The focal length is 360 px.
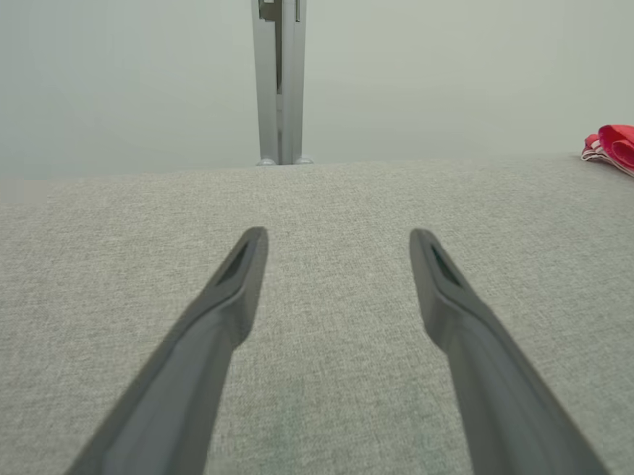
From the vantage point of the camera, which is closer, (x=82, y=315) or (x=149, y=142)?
(x=82, y=315)

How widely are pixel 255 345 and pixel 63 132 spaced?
0.586 m

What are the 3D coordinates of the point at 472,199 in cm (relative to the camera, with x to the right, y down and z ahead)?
(12.9, -3.2, 28.8)

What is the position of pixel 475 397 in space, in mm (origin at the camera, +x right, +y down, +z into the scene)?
(32, 32, 71)

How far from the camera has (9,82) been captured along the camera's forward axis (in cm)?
49.5

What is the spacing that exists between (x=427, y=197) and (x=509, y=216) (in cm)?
6.3

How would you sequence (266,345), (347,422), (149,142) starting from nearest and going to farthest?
(347,422) < (266,345) < (149,142)

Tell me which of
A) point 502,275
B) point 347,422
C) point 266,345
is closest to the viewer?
point 347,422

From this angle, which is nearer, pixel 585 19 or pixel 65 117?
pixel 65 117

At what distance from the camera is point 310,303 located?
18.5 cm

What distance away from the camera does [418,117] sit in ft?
2.222

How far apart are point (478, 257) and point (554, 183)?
0.173m

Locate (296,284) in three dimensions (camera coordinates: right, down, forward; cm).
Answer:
(-1.1, 2.6, 19.7)

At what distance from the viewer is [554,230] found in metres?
0.250

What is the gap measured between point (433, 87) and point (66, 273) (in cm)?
65.2

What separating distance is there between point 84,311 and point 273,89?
50.8 cm

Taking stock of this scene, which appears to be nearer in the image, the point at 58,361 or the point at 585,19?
the point at 58,361

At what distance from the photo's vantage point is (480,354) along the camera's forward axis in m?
0.074

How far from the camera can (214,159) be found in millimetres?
642

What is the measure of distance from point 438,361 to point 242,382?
87mm

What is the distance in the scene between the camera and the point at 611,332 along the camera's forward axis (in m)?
0.176

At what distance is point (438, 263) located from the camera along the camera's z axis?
0.099 metres

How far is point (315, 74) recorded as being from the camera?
587mm
